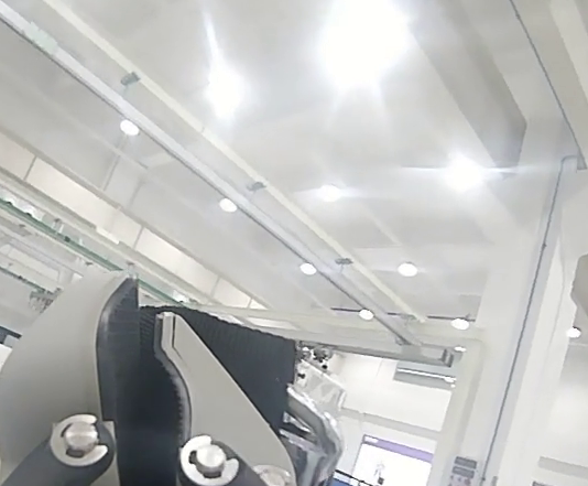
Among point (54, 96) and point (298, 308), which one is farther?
point (298, 308)

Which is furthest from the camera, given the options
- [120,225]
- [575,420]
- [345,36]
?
[575,420]

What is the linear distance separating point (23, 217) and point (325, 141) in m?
4.545

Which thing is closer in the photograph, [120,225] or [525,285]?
[525,285]

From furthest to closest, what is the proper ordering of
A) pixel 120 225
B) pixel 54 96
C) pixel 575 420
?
1. pixel 575 420
2. pixel 120 225
3. pixel 54 96

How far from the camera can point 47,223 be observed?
24.898 ft

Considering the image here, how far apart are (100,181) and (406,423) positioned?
17.665 feet

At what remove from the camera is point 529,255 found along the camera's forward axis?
21.160 ft

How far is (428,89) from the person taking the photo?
527.6 centimetres

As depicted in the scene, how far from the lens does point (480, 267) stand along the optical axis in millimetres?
7732

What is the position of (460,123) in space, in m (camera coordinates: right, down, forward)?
(1.481, -1.063, 5.554)

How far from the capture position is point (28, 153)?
7.378 meters

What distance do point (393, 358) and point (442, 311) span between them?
1279mm

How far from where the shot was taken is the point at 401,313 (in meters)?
7.677

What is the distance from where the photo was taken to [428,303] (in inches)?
332.43

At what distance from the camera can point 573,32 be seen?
15.241 feet

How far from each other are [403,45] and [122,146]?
11.043 feet

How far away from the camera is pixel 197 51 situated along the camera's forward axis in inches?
204.00

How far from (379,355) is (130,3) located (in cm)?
526.9

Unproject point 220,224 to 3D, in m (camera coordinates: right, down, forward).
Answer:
(-1.052, -0.285, 7.864)

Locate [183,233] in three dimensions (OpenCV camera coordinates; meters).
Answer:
(-1.604, -0.171, 7.825)

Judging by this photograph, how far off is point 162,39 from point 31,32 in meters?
1.268
